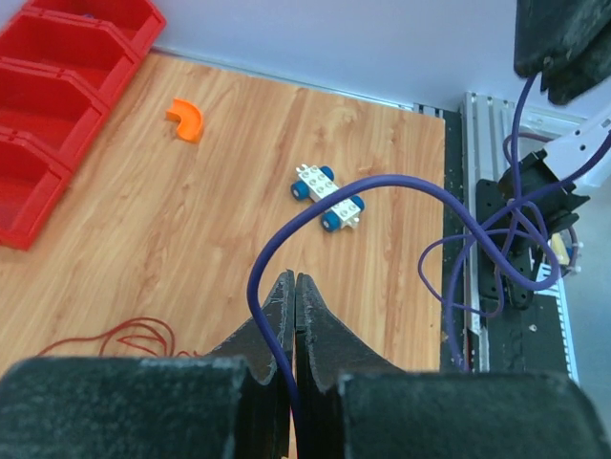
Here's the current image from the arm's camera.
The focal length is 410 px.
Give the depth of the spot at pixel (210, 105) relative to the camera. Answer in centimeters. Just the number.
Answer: 67.0
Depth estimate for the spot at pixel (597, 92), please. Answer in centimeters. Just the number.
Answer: 71.3
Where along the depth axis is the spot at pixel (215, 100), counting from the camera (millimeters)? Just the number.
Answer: 678
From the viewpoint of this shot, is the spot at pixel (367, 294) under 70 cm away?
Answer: Yep.
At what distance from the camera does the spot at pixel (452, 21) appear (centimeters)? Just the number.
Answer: 66.7
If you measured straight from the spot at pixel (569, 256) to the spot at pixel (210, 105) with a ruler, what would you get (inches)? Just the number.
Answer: 23.0
